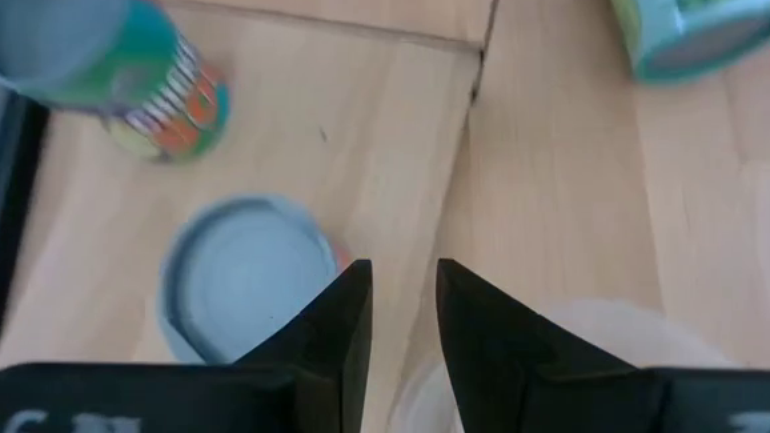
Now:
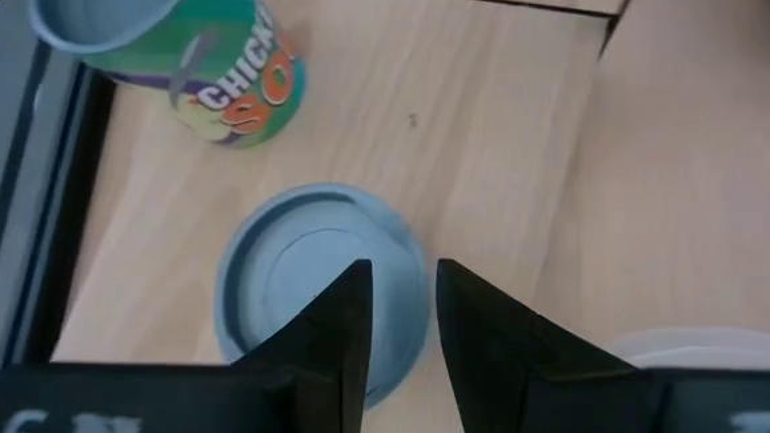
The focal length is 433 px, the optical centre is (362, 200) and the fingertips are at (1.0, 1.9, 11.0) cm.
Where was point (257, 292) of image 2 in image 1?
[197, 293]
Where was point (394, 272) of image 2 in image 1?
[309, 269]
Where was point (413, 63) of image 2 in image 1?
[323, 87]
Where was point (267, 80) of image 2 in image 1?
[191, 105]
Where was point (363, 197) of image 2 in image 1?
[283, 205]
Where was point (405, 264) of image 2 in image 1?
[318, 261]
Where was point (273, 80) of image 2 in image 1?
[198, 105]
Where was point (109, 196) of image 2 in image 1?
[47, 211]
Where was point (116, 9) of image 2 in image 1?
[47, 46]
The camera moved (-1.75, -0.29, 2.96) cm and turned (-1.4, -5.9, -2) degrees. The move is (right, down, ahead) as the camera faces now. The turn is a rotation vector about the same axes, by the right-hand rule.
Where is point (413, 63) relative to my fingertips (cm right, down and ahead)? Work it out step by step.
Same point in image 1: (323, 87)
Lens distortion: small
Without the rotation = (323, 87) rotated by (1.4, 5.9, 2) degrees = (372, 76)
Disparity in x = 372 - 413 = -41 px
Pixels from centre = 372 - 362 = 10 px
Depth = (focal length · move right - pixels from centre · move ahead) / disparity = (433 · (-1.75) - 10 · 2.96) / (-41) = (-757.75 - 29.6) / (-41) = -787.35 / (-41) = 19.2 cm
Right of the camera = (x - centre x) · depth / focal length = (413 - 362) · 19.2 / 433 = 2.3 cm
Down from the camera = (y - centre y) · depth / focal length = (63 - 200) · 19.2 / 433 = -6.1 cm
From the fingertips = (right, down, depth) - fingertips = (2.3, -6.1, 19.2) - (1.0, 1.9, 11.0) = (1.3, -8.0, 8.2) cm
Would the fingertips close on that exact spot? no
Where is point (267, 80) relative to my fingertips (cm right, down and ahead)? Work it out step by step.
Same point in image 1: (191, 105)
Lens distortion: small
Without the rotation = (191, 105) rotated by (1.4, 5.9, 2) degrees = (243, 92)
Disparity in x = 243 - 267 = -24 px
Pixels from centre = 243 - 362 = -119 px
Depth = (focal length · move right - pixels from centre · move ahead) / disparity = (433 · (-1.75) - (-119) · 2.96) / (-24) = (-757.75 - (-352.24)) / (-24) = -405.51 / (-24) = 16.9 cm
Right of the camera = (x - centre x) · depth / focal length = (267 - 362) · 16.9 / 433 = -3.7 cm
Down from the camera = (y - centre y) · depth / focal length = (80 - 200) · 16.9 / 433 = -4.7 cm
From the fingertips = (right, down, depth) - fingertips = (-3.7, -4.7, 16.9) - (1.0, 1.9, 11.0) = (-4.7, -6.6, 5.9) cm
Would the fingertips close on that exact spot? no
